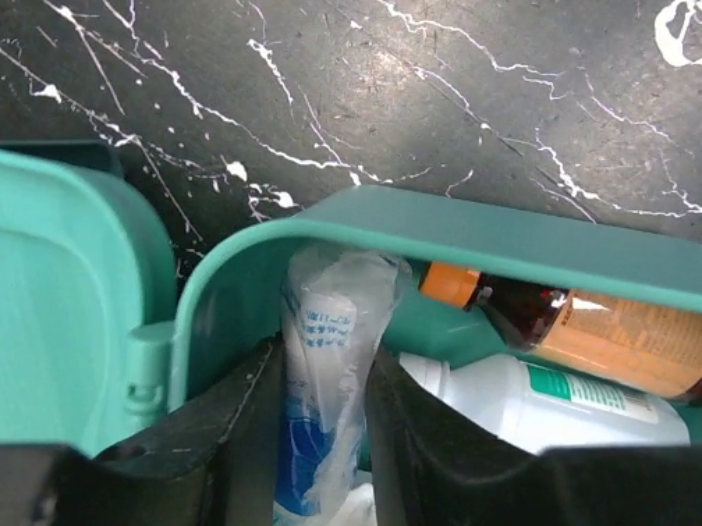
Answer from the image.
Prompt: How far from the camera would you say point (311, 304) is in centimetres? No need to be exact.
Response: About 12 centimeters.

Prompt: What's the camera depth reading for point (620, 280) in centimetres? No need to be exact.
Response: Somewhere near 8 centimeters.

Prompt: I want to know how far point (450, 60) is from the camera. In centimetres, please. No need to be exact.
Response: 20 centimeters or so.

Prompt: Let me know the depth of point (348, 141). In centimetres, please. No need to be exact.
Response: It's about 21 centimeters away.

